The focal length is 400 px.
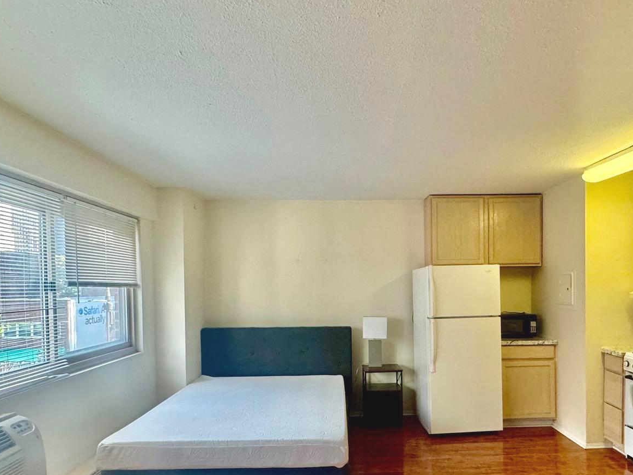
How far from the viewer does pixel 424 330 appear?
3827 millimetres

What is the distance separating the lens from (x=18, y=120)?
2.49m

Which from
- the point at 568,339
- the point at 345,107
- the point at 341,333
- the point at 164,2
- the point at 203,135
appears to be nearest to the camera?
the point at 164,2

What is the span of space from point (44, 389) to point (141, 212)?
1.70 meters

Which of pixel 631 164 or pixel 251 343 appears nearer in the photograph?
pixel 631 164

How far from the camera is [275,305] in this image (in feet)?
14.7

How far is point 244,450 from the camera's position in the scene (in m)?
2.34

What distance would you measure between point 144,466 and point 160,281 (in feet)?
6.48

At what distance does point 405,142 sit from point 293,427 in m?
2.00

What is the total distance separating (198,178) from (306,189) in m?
0.99

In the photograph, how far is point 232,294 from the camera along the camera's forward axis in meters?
4.54

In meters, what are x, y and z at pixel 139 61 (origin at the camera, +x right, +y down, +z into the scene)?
(-0.70, -0.69, 1.87)

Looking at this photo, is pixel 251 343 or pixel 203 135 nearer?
pixel 203 135

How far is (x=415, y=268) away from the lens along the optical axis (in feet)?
14.6

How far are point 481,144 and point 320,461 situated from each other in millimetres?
2301

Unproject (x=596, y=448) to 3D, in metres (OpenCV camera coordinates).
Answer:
(2.47, 1.86, 3.04)

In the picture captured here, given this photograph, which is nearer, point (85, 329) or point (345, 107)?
point (345, 107)

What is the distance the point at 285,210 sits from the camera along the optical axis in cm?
460

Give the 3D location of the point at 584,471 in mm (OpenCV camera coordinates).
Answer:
(2075, 1811, 2657)

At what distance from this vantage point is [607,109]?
2.14 m

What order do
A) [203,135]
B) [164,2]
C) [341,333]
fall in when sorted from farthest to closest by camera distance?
[341,333] > [203,135] > [164,2]

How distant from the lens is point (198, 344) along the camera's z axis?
4.25 meters

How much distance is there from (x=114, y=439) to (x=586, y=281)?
3.75 meters
